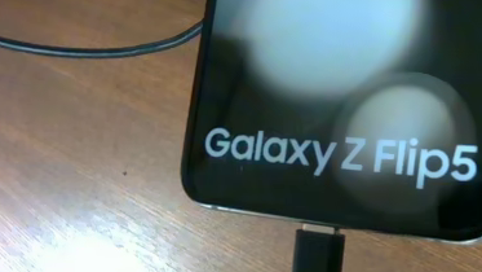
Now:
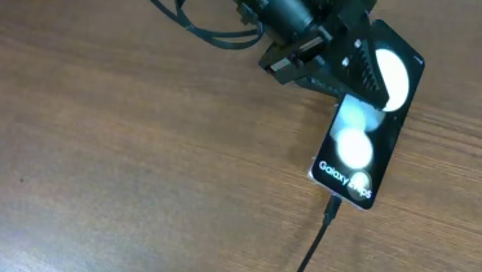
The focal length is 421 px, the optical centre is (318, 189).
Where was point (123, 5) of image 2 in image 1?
out of view
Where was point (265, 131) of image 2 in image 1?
hidden
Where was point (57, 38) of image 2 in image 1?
out of view
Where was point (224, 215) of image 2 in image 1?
[399, 270]
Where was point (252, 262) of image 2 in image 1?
out of view
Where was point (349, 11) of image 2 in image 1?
out of view
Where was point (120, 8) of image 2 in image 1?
out of view
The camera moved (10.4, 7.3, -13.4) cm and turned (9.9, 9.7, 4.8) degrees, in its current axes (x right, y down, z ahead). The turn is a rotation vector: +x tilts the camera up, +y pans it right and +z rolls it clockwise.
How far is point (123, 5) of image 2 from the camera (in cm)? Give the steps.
In image 1: out of view, so can't triangulate
Depth ≈ 53.0 cm
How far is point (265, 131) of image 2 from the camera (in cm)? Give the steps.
In image 1: hidden, so can't triangulate
Depth ≈ 42.7 cm
